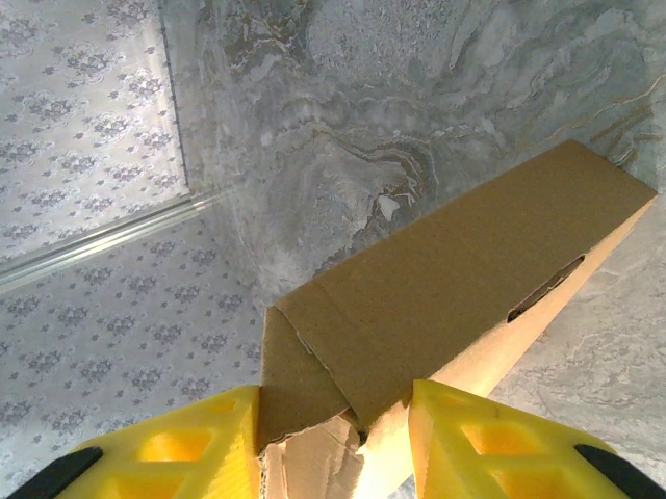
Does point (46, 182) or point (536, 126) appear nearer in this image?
point (536, 126)

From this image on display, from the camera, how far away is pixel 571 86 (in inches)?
6.05

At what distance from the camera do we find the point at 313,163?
13.70 inches

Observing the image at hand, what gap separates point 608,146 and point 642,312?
72mm

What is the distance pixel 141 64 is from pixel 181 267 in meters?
0.398

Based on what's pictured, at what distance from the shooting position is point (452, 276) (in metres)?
0.113

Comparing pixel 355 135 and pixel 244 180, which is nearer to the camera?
pixel 355 135

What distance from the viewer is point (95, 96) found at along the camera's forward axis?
0.575m

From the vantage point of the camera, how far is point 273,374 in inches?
3.67

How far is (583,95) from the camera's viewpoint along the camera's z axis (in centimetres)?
15.1

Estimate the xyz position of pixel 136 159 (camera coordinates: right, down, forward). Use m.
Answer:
(-0.351, -0.161, 0.718)

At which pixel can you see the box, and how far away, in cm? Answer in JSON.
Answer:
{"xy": [458, 260], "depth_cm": 11.6}

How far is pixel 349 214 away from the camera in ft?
1.096

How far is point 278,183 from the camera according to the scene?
0.429 meters

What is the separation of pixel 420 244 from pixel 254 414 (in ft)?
0.215

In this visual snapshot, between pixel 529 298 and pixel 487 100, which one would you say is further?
pixel 487 100

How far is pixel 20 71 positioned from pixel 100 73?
8.9 cm

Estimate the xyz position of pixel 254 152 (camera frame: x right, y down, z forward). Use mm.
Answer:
(-88, -108, 447)
